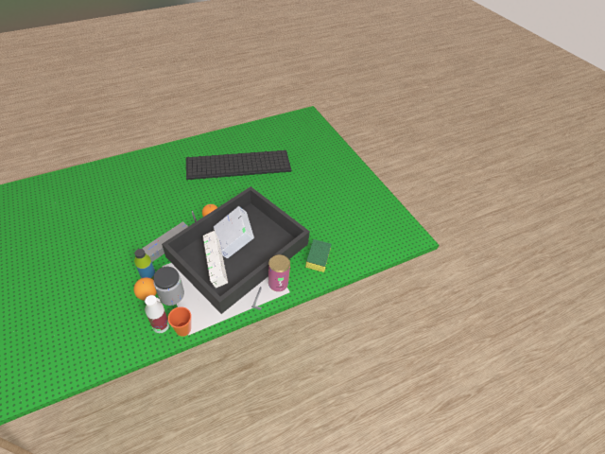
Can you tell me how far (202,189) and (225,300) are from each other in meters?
0.553

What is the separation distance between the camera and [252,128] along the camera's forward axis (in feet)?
6.087

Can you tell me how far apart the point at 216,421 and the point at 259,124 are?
4.640 feet

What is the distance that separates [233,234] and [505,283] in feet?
6.299

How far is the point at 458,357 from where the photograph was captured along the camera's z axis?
7.238 feet

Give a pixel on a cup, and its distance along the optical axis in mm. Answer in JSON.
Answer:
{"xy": [181, 320], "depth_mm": 1192}

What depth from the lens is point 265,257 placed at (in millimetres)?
1386

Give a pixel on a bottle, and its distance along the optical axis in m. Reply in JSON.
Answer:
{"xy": [156, 315], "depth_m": 1.098}

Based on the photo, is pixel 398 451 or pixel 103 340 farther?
pixel 398 451

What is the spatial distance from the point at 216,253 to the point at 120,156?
752 millimetres

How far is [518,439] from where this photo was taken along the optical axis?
1976 millimetres

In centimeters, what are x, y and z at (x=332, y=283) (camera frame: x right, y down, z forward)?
(9.5, 18.7, 135.0)

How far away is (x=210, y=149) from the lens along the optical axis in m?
1.733

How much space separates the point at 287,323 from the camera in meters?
2.235

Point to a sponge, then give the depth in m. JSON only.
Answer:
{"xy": [318, 255], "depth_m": 1.371}

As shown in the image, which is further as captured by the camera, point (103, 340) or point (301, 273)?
point (301, 273)

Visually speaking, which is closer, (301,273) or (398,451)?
(301,273)

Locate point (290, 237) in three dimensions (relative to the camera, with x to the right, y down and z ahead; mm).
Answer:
(-46, 39, 1453)

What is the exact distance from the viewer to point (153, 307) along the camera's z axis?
42.68 inches

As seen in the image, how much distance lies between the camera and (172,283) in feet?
3.825
